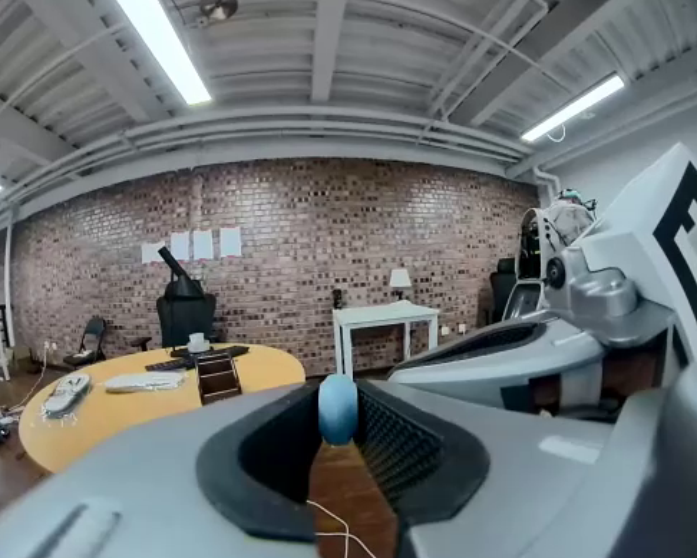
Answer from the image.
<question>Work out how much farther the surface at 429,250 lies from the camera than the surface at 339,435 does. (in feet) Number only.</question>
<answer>7.6</answer>
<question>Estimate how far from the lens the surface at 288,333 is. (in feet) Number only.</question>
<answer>6.9</answer>
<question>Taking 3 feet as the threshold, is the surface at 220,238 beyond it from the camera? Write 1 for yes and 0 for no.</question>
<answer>1</answer>
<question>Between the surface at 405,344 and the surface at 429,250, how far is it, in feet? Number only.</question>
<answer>3.6</answer>
